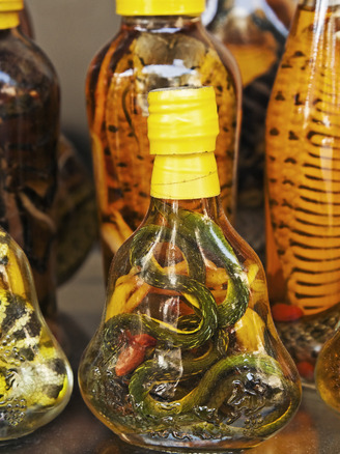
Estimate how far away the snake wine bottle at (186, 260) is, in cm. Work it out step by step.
Edges: (151, 91), (256, 444)
True span ≈ 16.9 cm
Apparent span = √((256 − 151)² + (444 − 91)²) = 368 px
Focal length ≈ 950 px
Distance from the camera = focal length × true span / apparent span = 950 × 16.9 / 368 = 43.6 cm
